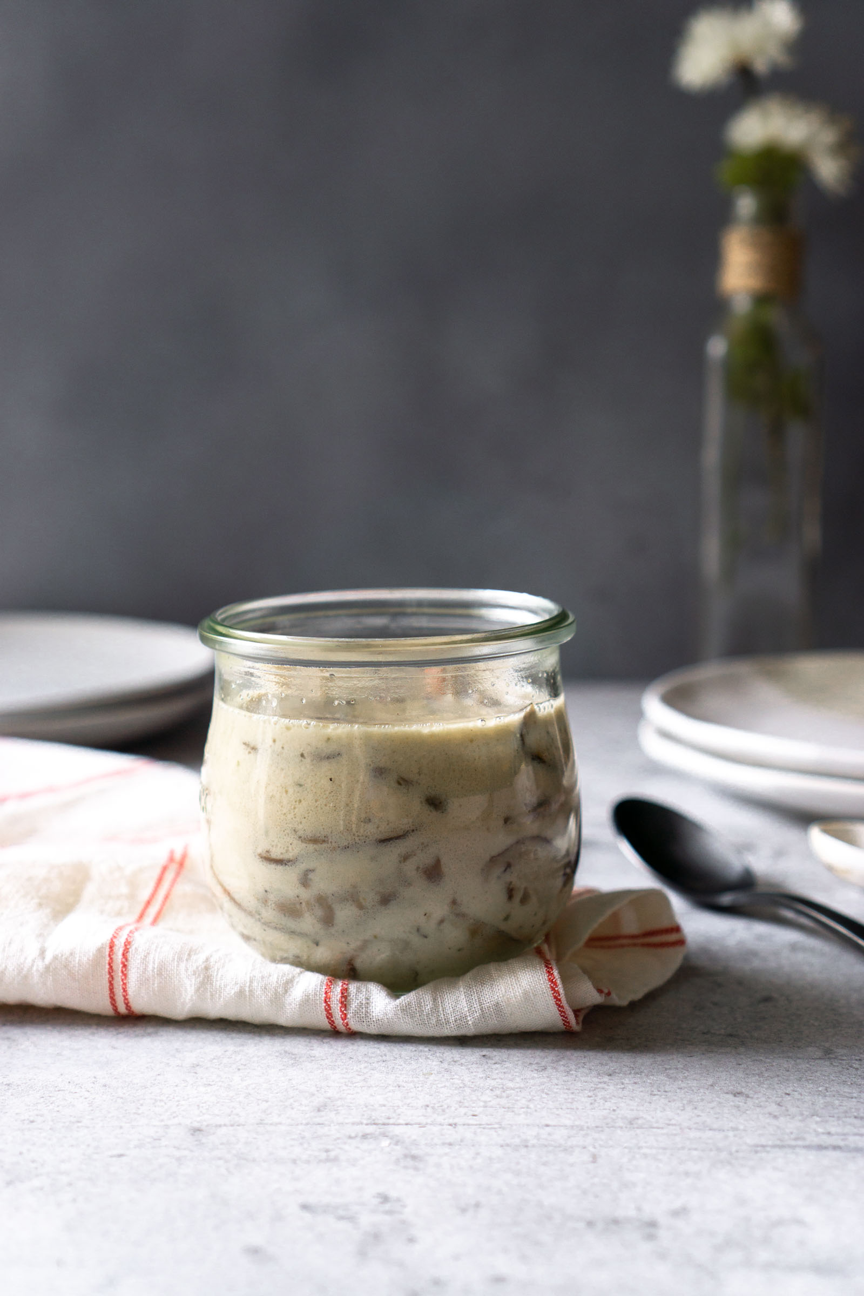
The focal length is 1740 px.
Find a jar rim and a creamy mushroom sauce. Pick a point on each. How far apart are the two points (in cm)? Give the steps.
Jar rim: pixel (387, 617), depth ≈ 40.6 cm
Creamy mushroom sauce: pixel (391, 839), depth ≈ 33.9 cm
Offset in the image plane ≈ 4.4 cm
Depth offset = 40.6 − 33.9 = 6.7 cm
Straight-line distance = √(offset in the image plane² + depth offset²) = √(4.4² + 6.7²) = 8.0 cm
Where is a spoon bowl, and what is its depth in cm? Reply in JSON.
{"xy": [680, 849], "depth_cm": 42.6}
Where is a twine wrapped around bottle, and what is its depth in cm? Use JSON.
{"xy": [761, 261], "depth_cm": 63.7}
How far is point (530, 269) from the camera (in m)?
0.718
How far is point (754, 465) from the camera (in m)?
0.645
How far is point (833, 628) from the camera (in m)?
0.741
